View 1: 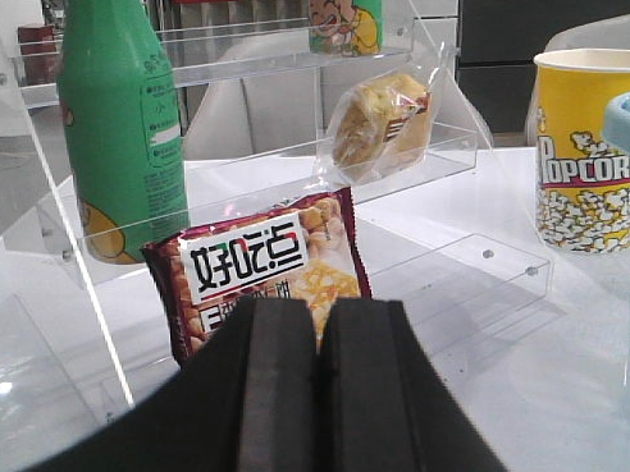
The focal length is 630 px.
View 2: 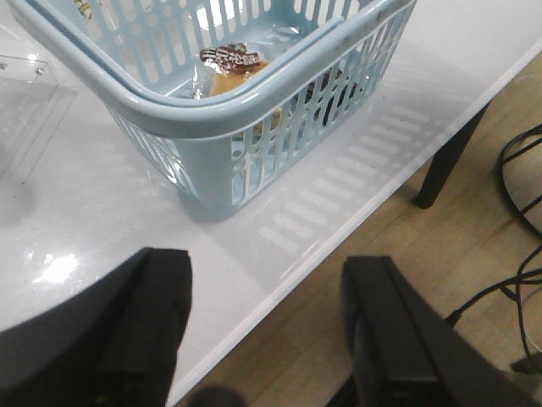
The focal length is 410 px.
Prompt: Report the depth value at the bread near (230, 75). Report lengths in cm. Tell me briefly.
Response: It's roughly 41.3 cm from the lens.

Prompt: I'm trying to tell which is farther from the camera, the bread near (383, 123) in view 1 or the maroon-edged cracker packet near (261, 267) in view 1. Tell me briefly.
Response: The bread is farther.

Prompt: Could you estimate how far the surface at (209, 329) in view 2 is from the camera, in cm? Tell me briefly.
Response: Looks like 34.4 cm.

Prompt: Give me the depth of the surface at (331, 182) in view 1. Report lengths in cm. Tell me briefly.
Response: It's 45.1 cm away.

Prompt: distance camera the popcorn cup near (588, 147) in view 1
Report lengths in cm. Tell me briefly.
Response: Looks like 55.6 cm.

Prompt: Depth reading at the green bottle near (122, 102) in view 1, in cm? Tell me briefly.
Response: 34.8 cm, roughly.

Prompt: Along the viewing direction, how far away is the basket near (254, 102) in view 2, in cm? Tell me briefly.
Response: Roughly 23.3 cm from the viewpoint.

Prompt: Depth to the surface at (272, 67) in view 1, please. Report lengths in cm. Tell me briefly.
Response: Maybe 49.2 cm.

